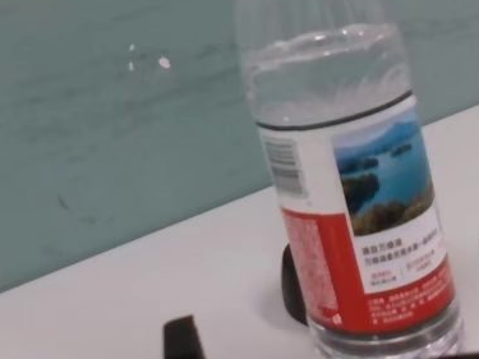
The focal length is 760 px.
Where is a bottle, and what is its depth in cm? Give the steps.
Pixel: (326, 74)
Opposite edges: (257, 124), (410, 86)
Size in the image = √((410 − 257)² + (124 − 86)²) = 158 px
Physical size ≈ 5.9 cm
Distance from the camera = focal length × physical size ÷ size in the image = 760 × 5.9 ÷ 158 = 28.4 cm
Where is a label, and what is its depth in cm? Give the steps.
Pixel: (351, 176)
Opposite edges: (338, 121), (384, 331)
Size in the image = √((384 − 338)² + (331 − 121)²) = 215 px
Physical size ≈ 8.7 cm
Distance from the camera = focal length × physical size ÷ size in the image = 760 × 8.7 ÷ 215 = 30.8 cm
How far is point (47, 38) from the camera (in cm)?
54.4
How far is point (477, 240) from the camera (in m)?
0.44
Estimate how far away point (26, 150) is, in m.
0.55
